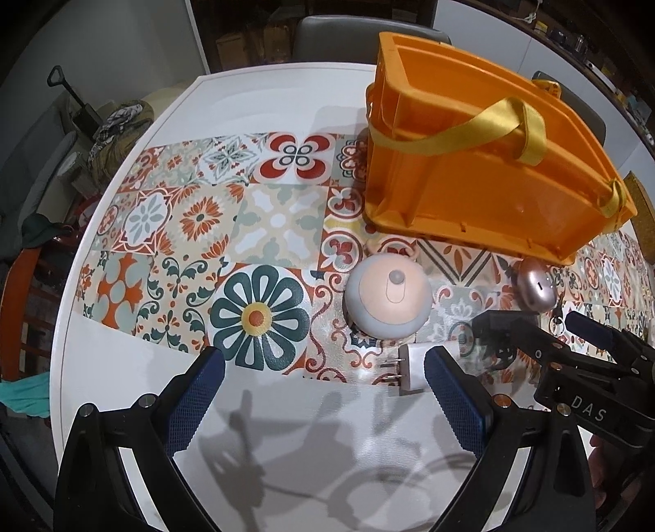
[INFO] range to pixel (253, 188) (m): 0.264
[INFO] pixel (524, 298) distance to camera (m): 0.199
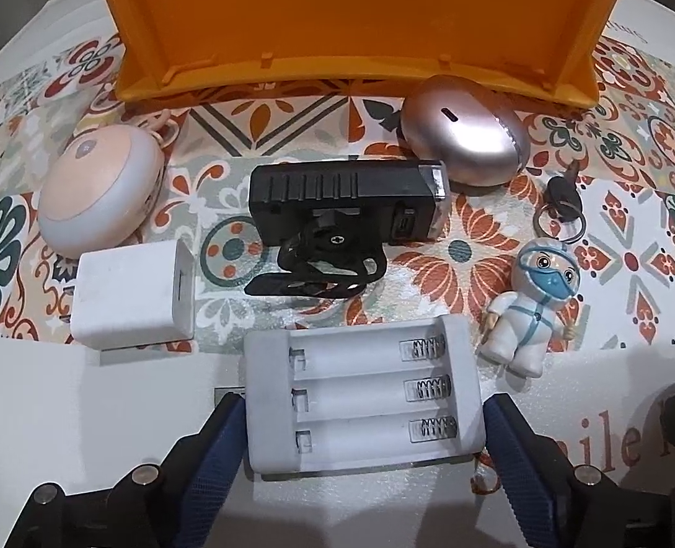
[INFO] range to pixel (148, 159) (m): 0.149
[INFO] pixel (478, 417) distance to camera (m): 0.107
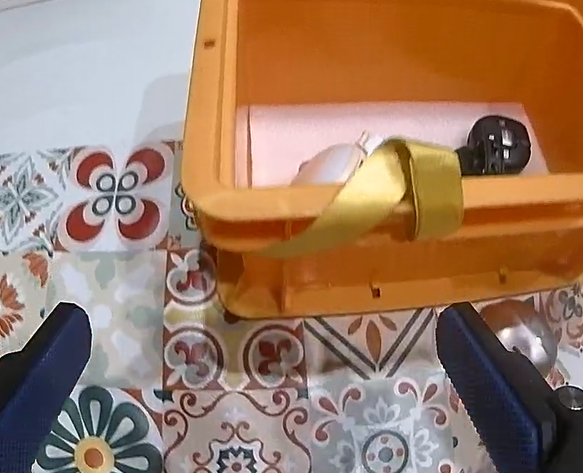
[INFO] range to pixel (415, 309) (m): 0.294
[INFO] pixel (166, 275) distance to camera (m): 0.299
